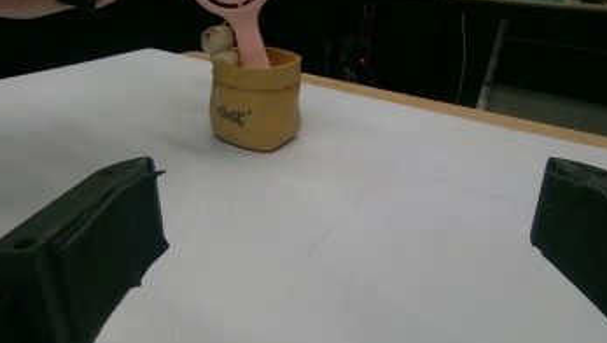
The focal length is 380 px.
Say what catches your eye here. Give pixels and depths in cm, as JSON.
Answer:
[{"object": "pouch", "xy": [256, 100], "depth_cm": 31.3}, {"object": "small pale toy", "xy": [217, 42], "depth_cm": 30.9}]

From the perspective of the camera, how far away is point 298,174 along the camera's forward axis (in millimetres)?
308

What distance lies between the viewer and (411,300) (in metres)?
0.199

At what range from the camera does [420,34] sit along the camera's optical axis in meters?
1.597

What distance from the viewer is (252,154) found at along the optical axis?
336mm

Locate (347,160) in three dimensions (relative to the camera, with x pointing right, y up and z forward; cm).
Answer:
(3.8, 1.0, 33.1)

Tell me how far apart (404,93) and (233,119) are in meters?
1.550

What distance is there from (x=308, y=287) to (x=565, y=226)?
14.7 centimetres

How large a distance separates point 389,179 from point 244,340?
0.567 ft

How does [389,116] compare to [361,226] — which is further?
[389,116]

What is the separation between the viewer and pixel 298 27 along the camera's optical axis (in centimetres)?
170.4

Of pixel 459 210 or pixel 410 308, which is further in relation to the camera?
pixel 459 210

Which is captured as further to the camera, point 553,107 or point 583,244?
point 553,107

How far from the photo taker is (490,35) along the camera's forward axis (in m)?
1.481

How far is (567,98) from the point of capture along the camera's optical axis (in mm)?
1429

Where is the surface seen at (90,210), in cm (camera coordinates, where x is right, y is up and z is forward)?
(-3.7, -0.7, 6.7)

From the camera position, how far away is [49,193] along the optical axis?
27.7 cm

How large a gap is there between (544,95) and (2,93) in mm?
1676
